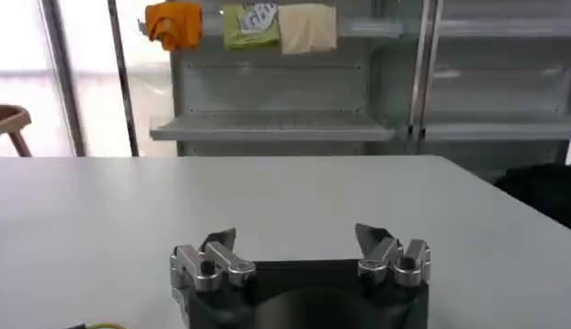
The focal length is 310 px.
**Question:** What's the camera's distance to the point at x=41, y=314, in feet?
**Answer:** About 0.7 feet.

**Question:** Please determine how far apart the point at x=69, y=128 and the point at x=41, y=314 are. I need it in feet.
**Answer:** Somewhere around 6.2 feet.

**Question:** From this vantage point, how far off is the point at x=284, y=114, in feet?
**Answer:** Estimated at 4.5 feet.

**Question:** Depth estimate for the point at x=69, y=128, please. I need it in feet.
**Answer:** That's 5.8 feet.

**Question:** Camera distance of the point at x=133, y=23, in feet?
**Answer:** It's about 5.1 feet away.

**Question:** From this vantage point, how far off is the point at x=519, y=100, in feet?
**Answer:** I'd say 4.7 feet.

**Question:** Where along the depth axis is the point at x=120, y=146, counting from the camera, in feet?
**Answer:** It's about 5.8 feet away.

